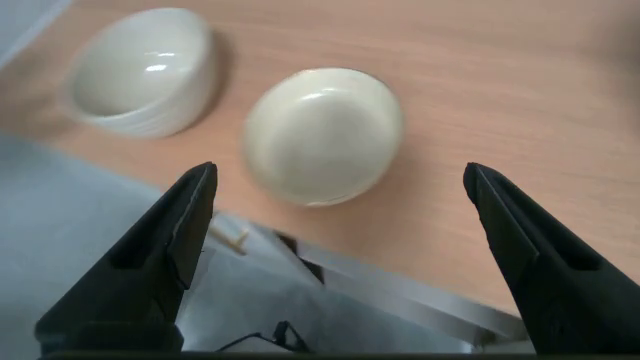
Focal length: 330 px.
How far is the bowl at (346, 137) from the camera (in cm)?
28.8
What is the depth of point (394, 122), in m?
0.279
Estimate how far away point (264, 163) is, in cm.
29.7
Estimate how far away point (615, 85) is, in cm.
26.9
